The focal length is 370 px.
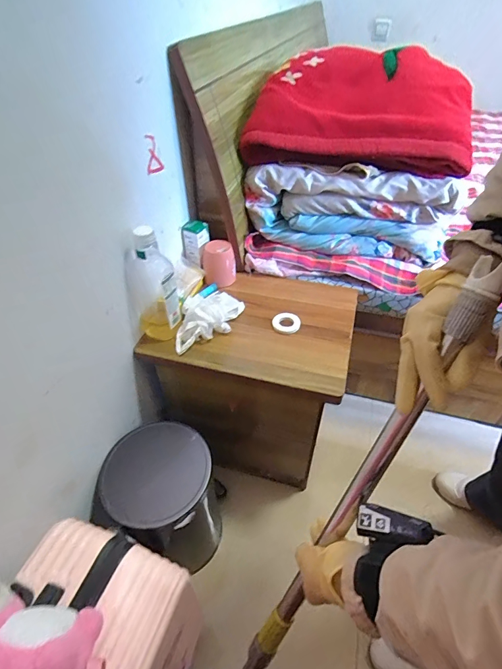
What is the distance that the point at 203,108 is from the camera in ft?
2.477

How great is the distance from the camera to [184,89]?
74.0 cm

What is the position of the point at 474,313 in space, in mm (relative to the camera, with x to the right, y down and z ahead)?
(208, -20, 341)

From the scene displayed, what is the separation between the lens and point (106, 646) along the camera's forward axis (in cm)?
46.3

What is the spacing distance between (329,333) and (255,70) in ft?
2.490

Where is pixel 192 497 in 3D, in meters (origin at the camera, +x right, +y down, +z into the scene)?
(-0.111, 0.312, 0.699)

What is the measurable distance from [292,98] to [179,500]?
3.059ft

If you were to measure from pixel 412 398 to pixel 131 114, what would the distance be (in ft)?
2.169

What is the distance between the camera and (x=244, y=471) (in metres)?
1.059

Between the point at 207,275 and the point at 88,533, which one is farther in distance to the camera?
the point at 207,275

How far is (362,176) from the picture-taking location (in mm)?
858

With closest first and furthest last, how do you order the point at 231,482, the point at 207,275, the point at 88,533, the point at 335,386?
the point at 88,533 < the point at 335,386 < the point at 207,275 < the point at 231,482

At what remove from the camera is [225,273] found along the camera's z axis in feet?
3.110

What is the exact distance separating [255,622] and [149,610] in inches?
26.59

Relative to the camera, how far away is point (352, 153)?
2.763 feet

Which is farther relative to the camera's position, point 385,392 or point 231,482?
point 385,392

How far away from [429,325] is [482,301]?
1.93 inches

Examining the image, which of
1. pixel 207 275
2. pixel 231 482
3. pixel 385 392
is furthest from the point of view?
pixel 385 392

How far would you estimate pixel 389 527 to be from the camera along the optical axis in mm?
369

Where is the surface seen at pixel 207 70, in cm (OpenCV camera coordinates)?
(-9.3, -55.7, 77.2)

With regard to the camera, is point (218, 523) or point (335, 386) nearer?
point (335, 386)

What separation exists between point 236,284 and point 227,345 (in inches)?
8.42

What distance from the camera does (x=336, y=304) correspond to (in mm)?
888
